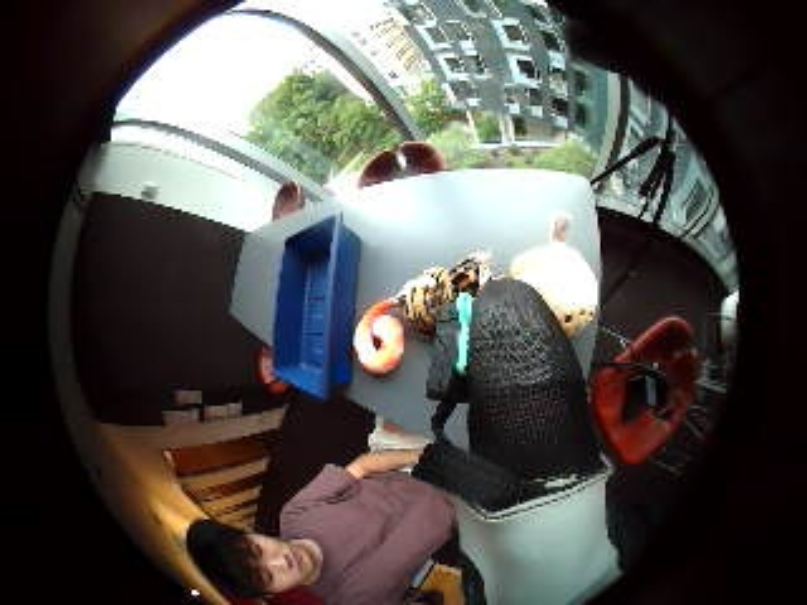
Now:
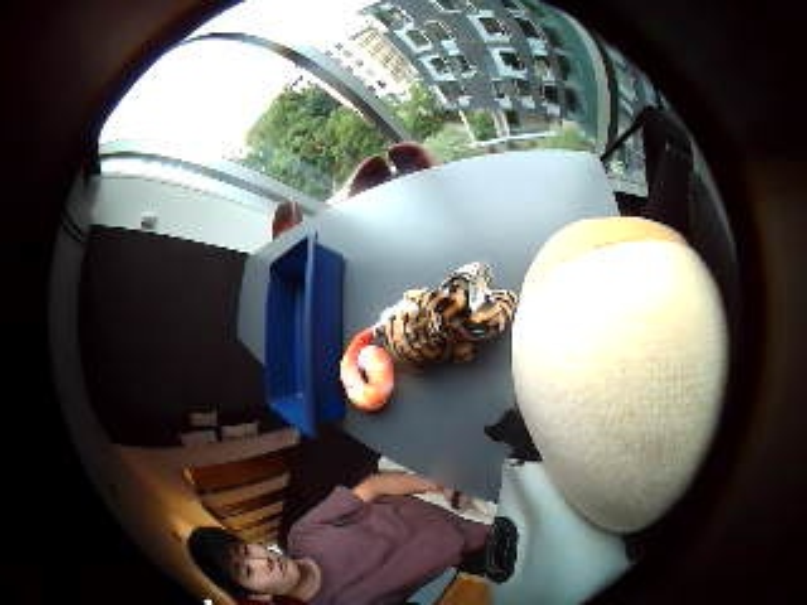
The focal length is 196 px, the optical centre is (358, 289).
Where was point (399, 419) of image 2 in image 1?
[407, 382]
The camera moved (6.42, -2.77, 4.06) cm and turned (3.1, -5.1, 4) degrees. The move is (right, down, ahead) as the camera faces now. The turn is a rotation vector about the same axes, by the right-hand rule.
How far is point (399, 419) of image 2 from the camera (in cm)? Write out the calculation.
Match in image 1: (407, 382)
Lens distortion: too large to triangulate
Estimated depth ~ 26.5 cm
